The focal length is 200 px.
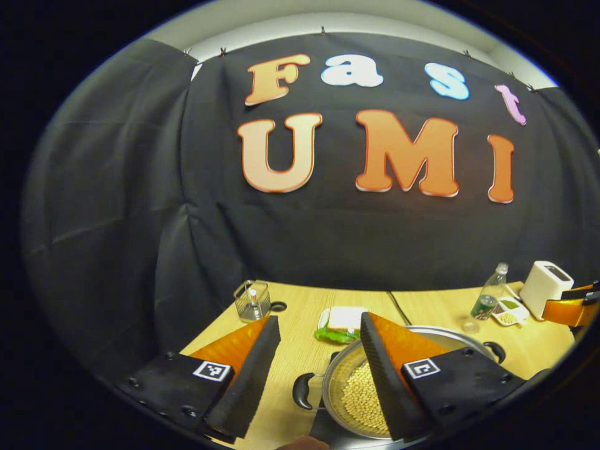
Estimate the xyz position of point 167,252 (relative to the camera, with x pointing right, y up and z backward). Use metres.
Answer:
(-0.528, -0.123, -0.653)

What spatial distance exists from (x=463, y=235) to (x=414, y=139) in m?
0.353

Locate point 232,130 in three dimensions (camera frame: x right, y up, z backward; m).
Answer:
(-0.235, 0.360, -0.573)

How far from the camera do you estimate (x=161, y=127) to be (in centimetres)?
55.5

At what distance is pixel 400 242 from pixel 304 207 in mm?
305

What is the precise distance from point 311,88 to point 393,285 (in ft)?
2.495

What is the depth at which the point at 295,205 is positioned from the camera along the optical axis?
582 millimetres

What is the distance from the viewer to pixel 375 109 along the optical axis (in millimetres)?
425

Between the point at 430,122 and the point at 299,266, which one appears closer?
the point at 430,122

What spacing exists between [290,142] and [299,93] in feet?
0.629

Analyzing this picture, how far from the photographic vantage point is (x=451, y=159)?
15.47 inches

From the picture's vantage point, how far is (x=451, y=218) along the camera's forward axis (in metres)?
0.446

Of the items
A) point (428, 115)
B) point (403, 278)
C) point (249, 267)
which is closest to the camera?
point (428, 115)

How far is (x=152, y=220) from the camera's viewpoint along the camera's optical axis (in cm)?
62.1

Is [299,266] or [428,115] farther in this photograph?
[299,266]

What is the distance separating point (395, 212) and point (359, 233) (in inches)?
4.96

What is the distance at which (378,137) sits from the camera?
0.445 meters

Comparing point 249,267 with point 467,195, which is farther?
point 249,267

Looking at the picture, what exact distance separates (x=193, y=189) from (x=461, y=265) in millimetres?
1025

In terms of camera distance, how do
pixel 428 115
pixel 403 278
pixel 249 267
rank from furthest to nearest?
1. pixel 249 267
2. pixel 403 278
3. pixel 428 115

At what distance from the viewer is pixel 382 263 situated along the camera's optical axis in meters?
0.558

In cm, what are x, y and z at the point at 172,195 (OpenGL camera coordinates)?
(-52.7, 13.5, -68.6)

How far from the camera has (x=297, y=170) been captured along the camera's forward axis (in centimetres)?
54.3
